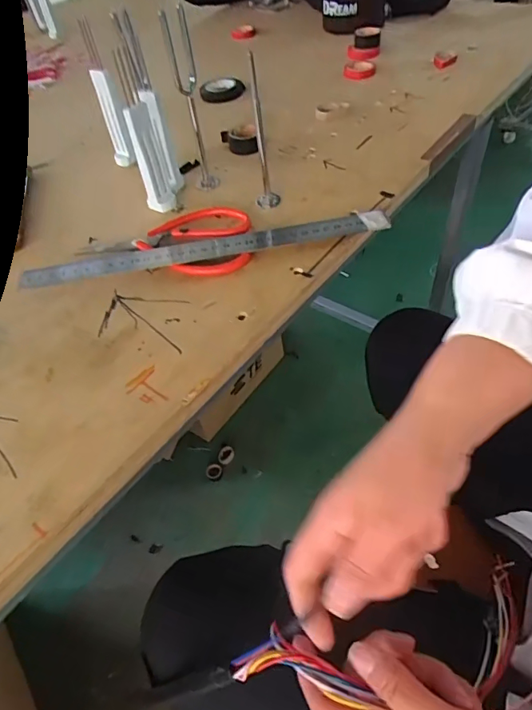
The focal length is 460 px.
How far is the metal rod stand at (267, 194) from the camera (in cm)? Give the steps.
Edge pixels: (251, 50), (260, 208)
Actual size ≈ 14.2 cm
Size in the image = sqrt((260 - 251)^2 + (208 - 50)^2) = 158 px
Distance = focal length * actual size / size in the image = 460 * 14.2 / 158 = 41.3 cm
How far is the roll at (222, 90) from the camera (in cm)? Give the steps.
Edge pixels: (200, 95), (245, 85)
Actual size ≈ 6.5 cm
Size in the image = sqrt((245 - 200)^2 + (95 - 85)^2) = 46 px
Distance = focal length * actual size / size in the image = 460 * 6.5 / 46 = 65.0 cm
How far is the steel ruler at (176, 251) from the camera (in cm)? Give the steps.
Edge pixels: (21, 277), (365, 224)
Actual size ≈ 30.9 cm
Size in the image = sqrt((365 - 21)^2 + (277 - 224)^2) = 348 px
Distance = focal length * actual size / size in the image = 460 * 30.9 / 348 = 40.8 cm
